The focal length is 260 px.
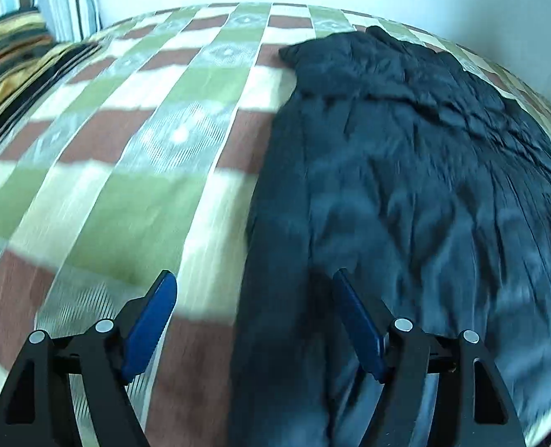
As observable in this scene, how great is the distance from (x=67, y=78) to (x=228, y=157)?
1.612 ft

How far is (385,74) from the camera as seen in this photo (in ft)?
0.907

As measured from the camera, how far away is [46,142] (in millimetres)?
228

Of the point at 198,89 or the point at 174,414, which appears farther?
the point at 198,89

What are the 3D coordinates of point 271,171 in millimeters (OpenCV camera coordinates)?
(-3, -34, 167)

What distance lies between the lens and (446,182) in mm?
168

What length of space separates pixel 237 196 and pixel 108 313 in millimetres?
123

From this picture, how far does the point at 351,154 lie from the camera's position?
180mm

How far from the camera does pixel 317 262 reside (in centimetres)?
13.4

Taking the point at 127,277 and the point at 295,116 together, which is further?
the point at 295,116

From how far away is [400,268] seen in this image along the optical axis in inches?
5.25

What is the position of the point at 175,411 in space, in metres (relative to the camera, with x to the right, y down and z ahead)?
(-0.052, 0.106, 0.106)

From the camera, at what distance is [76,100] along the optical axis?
11.23 inches

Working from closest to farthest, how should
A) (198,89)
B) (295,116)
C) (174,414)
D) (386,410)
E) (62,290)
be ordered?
(386,410) < (174,414) < (62,290) < (295,116) < (198,89)

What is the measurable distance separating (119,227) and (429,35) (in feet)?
2.935

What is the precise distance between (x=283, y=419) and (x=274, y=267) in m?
0.078

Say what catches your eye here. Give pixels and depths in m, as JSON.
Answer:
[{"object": "bed", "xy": [110, 190], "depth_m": 0.184}, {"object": "jacket", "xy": [400, 173], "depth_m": 0.171}]

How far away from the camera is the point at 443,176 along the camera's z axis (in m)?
0.172
